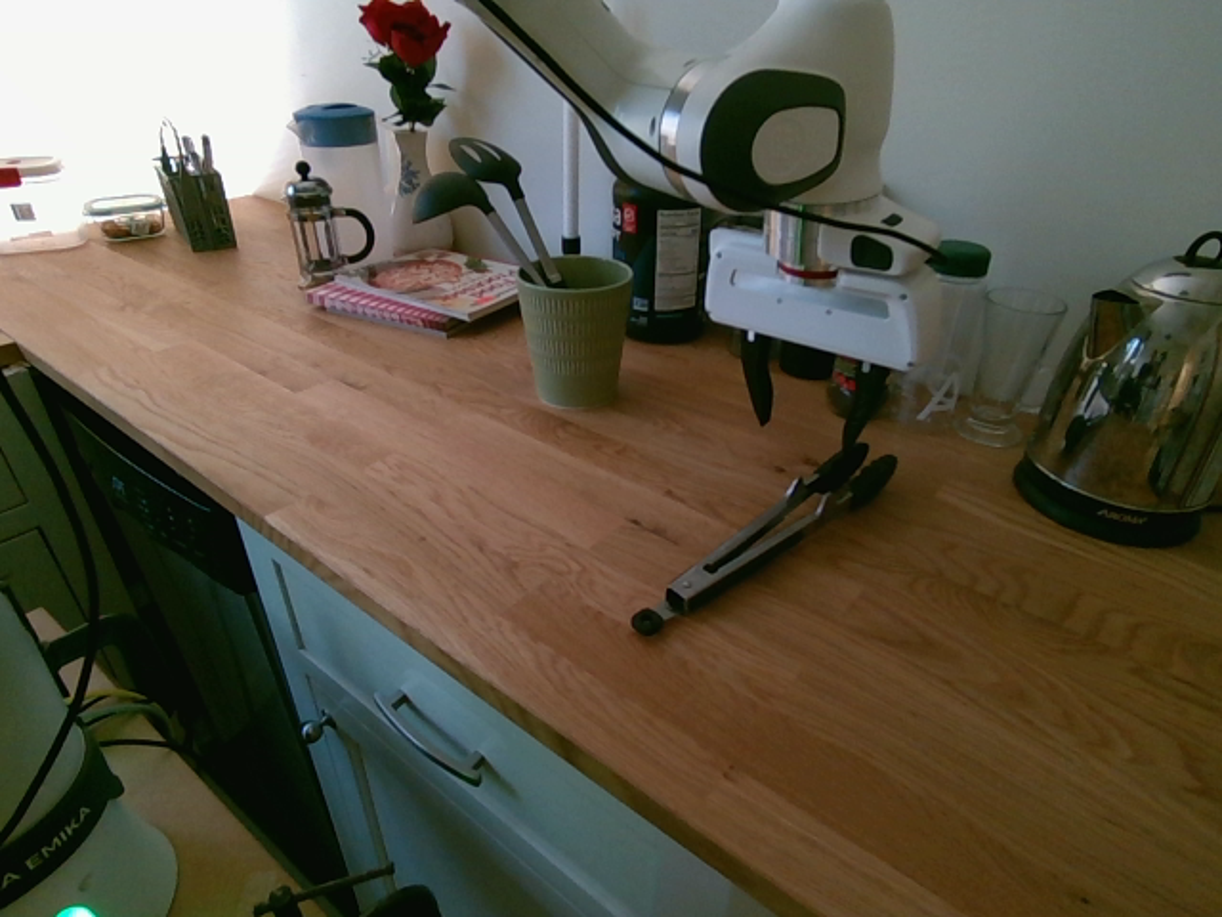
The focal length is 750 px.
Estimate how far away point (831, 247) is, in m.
0.548
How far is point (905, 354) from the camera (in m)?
0.565
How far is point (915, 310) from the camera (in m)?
0.541
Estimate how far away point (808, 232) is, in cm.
55.0
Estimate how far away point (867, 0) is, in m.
0.480
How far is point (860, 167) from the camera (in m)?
0.530
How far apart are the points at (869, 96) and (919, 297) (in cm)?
14.0
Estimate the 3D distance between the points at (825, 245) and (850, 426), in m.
0.164
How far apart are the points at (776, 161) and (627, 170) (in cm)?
12.8
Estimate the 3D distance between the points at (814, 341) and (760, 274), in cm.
7.1
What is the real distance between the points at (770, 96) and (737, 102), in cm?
2.0
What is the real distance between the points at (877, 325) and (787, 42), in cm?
20.9
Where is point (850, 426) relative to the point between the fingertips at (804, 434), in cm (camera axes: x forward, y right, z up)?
-5.1, 2.6, 0.5
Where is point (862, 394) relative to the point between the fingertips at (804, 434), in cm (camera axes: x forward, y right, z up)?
-7.3, 2.8, 3.1
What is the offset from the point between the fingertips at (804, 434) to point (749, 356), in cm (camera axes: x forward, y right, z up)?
-1.1, -5.3, 7.0
